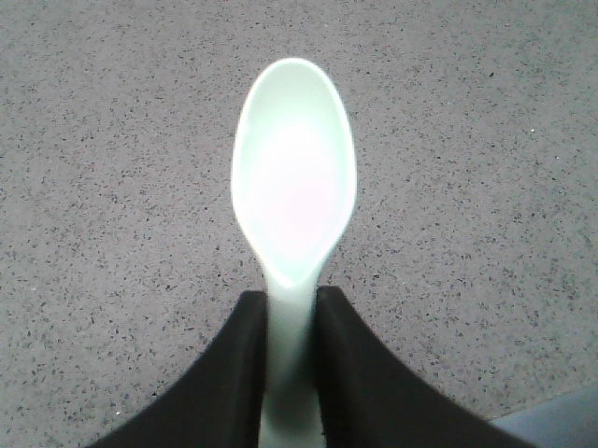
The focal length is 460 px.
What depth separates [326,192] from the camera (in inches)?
4.86

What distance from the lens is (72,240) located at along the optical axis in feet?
1.037

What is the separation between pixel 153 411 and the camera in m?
0.068

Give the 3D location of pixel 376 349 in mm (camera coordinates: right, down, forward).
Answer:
(17, 28, 88)

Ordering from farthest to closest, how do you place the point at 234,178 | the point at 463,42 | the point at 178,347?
the point at 463,42 > the point at 178,347 > the point at 234,178

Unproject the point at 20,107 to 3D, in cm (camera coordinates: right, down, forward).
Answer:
(-21.5, -7.8, 37.4)

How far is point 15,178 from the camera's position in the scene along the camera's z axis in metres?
0.341

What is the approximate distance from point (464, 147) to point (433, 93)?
5.8 centimetres

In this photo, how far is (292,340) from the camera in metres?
0.110

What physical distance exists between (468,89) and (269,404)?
0.350m

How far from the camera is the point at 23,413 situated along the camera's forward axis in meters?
0.264

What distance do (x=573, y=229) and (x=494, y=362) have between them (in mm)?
118

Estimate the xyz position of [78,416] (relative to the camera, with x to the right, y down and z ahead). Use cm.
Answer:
(-11.9, 12.0, 26.3)

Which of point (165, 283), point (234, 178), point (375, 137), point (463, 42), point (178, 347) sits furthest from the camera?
point (463, 42)

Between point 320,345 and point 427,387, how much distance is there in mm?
34

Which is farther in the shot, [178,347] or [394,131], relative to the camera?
[394,131]

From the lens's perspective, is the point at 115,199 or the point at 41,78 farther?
the point at 41,78

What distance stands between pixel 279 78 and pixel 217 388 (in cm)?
8.9

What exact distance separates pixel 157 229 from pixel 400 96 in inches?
8.81

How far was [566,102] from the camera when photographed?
0.388 metres

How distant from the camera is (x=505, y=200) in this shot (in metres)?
0.339

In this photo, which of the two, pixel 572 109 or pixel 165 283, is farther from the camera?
pixel 572 109

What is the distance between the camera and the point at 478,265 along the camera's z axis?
313 millimetres
